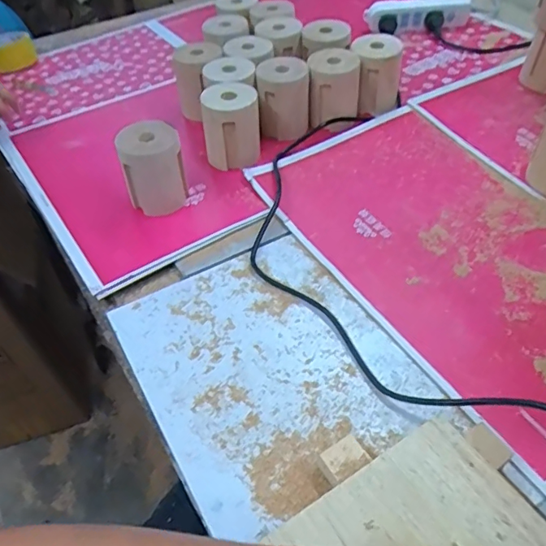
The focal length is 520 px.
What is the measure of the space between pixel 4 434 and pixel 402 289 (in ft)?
3.578

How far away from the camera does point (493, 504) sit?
16.28 inches

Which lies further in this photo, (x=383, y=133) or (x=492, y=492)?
(x=383, y=133)

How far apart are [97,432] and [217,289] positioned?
33.55 inches

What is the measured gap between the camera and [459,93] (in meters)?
0.879

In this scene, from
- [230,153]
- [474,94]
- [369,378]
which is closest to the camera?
[369,378]

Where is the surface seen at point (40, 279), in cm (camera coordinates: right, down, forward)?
(-45.7, 1.4, 101.7)

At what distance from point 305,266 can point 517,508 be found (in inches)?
13.27

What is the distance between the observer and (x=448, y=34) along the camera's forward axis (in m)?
1.006

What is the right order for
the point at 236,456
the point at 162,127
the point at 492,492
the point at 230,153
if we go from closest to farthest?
the point at 492,492 → the point at 236,456 → the point at 162,127 → the point at 230,153

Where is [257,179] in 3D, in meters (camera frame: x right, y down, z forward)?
(-0.021, -0.134, 0.739)

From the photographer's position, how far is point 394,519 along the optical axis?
0.407 m

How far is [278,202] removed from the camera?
68.5cm

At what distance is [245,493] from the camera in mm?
455

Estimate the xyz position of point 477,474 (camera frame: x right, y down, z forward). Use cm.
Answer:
(17.0, 16.8, 43.0)

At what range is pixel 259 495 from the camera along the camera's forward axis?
45.3 cm

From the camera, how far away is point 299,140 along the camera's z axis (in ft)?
2.600

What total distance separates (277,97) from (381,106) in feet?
0.589

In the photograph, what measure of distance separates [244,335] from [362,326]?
13.1cm

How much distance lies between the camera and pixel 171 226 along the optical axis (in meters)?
0.691

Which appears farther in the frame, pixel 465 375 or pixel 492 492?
pixel 465 375

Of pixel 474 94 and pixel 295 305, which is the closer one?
pixel 295 305

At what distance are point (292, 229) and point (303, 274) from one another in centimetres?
7.7
